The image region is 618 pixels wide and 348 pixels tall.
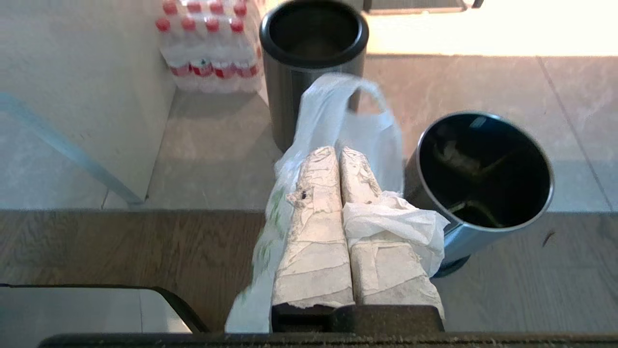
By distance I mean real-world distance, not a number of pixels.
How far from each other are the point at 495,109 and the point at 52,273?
1192 millimetres

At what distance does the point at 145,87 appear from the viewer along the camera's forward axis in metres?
0.760

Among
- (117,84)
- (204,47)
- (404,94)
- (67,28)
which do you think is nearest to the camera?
(67,28)

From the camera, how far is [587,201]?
29.97 inches

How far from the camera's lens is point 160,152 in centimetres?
83.2

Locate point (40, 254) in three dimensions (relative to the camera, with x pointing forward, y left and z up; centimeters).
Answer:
(71.3, 61.4, -17.7)

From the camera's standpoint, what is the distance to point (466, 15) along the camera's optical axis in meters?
1.089

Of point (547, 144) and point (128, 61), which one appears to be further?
point (547, 144)

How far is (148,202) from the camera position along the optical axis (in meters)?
0.767

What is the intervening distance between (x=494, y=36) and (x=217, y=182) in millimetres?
1009

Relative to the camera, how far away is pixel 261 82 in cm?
92.6

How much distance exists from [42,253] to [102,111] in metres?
0.377

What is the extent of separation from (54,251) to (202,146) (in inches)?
16.11

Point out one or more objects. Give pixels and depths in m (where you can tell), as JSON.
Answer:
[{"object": "trash bag", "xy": [316, 116]}, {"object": "steel bin", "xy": [463, 241], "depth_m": 0.472}]

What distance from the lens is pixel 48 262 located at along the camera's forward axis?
27.77 inches

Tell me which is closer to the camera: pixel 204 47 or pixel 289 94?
pixel 289 94

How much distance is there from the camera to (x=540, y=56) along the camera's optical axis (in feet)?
3.254

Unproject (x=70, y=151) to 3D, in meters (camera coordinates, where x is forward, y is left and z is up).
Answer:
(0.553, 0.424, 0.046)
